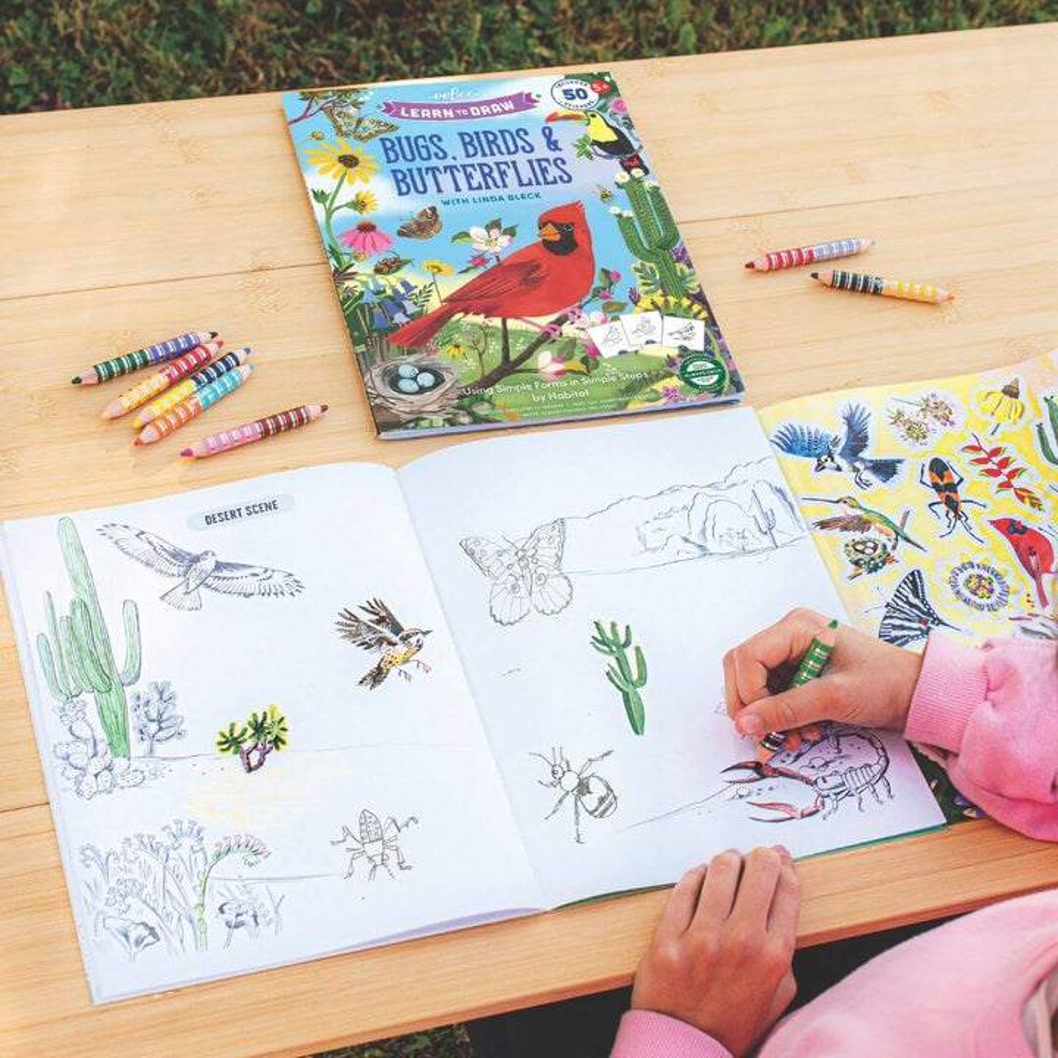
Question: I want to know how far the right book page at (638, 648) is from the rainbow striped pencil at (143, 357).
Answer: 33.5 cm

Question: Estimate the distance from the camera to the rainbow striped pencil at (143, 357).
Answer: 114.2 cm

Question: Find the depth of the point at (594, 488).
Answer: 113.9 cm

